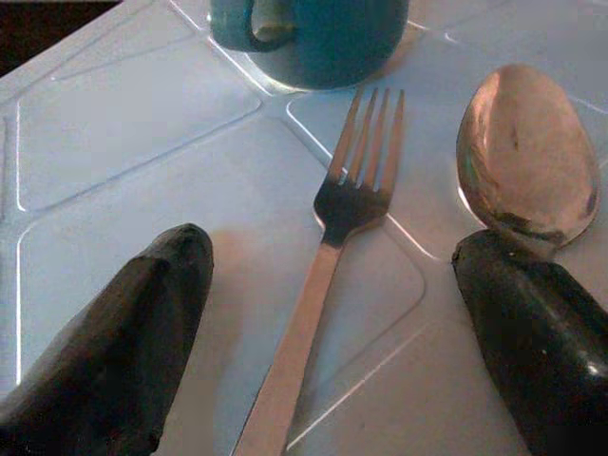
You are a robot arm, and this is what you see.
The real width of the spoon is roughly 1.6 inches.
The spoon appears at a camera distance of 4.2 inches.
